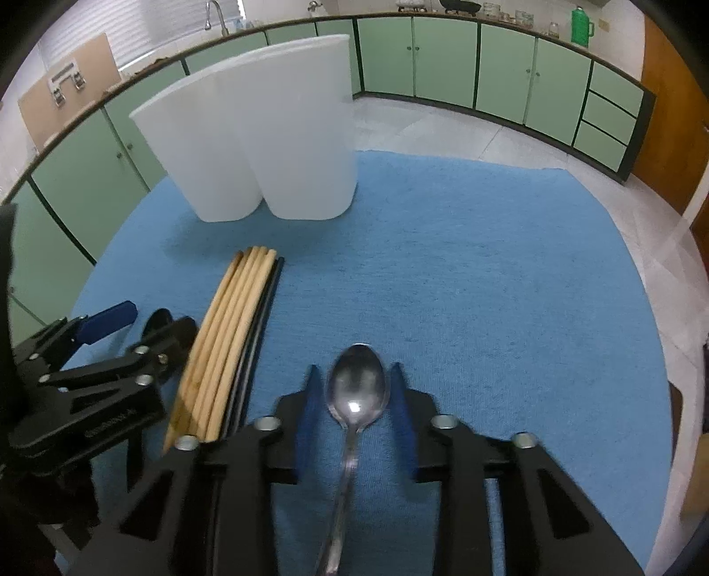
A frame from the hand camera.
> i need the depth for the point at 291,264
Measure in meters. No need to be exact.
It's 0.17 meters away.
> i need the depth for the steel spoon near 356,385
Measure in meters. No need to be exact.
It's 0.12 meters away.
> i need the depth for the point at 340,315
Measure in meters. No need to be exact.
It's 0.15 meters away.
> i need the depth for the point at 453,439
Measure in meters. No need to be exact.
It's 0.07 meters away.
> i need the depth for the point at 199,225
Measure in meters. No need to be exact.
It's 0.21 meters away.
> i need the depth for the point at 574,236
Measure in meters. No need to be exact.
It's 0.16 meters away.
